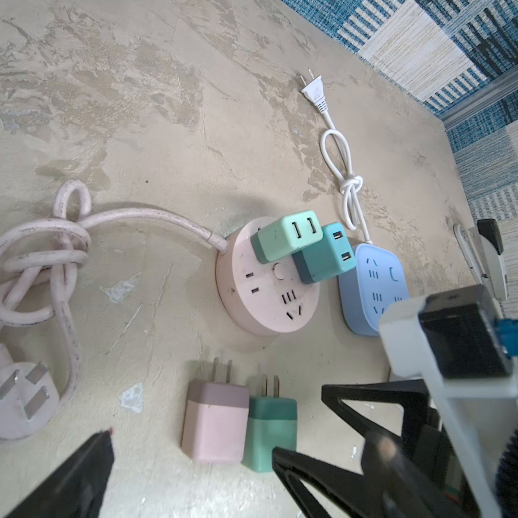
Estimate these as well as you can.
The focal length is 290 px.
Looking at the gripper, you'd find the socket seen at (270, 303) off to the right in this shot.
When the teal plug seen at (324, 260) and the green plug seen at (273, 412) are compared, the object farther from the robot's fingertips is the teal plug.
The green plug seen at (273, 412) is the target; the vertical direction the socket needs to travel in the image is down.
